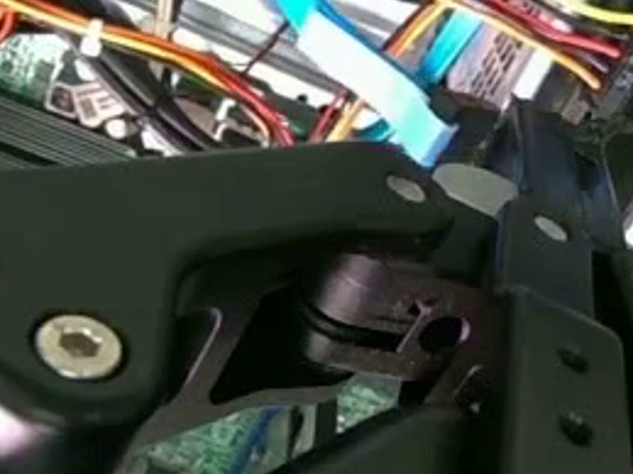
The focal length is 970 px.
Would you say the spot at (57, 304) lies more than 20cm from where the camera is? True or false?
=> False.
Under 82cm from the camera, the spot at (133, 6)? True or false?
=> True.
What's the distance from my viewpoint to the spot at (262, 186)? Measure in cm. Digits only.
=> 10.2
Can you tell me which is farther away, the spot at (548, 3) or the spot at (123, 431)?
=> spot at (548, 3)
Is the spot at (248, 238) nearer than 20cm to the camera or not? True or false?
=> True.
